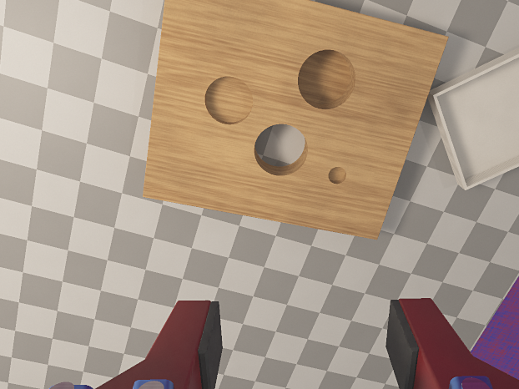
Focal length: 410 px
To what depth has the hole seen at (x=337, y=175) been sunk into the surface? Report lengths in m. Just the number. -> 0.007
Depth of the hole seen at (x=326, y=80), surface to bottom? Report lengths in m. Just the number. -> 0.023
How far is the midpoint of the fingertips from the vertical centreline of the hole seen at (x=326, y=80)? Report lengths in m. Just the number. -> 0.049
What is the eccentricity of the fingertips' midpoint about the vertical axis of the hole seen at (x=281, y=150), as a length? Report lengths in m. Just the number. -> 0.029
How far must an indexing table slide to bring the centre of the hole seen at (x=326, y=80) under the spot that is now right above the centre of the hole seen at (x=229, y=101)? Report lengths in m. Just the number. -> 0.078
